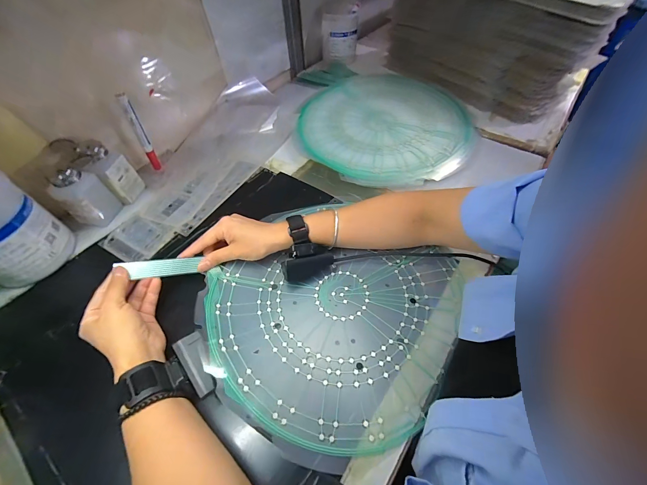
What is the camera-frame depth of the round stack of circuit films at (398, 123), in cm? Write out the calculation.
Opposite edges: (296, 130), (475, 130)
Physical size across the view ≈ 38.9 cm
Apparent size = 475 - 296 = 179 px
Focal length ≈ 280 px
Depth = focal length × physical size / apparent size = 280 × 38.9 / 179 = 60.8 cm
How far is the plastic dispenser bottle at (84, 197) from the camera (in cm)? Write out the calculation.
Opposite edges: (57, 171), (111, 221)
Physical size across the view ≈ 12.0 cm
Apparent size = √((111 - 57)² + (221 - 171)²) = 74 px
Depth = focal length × physical size / apparent size = 280 × 12.0 / 74 = 45.4 cm
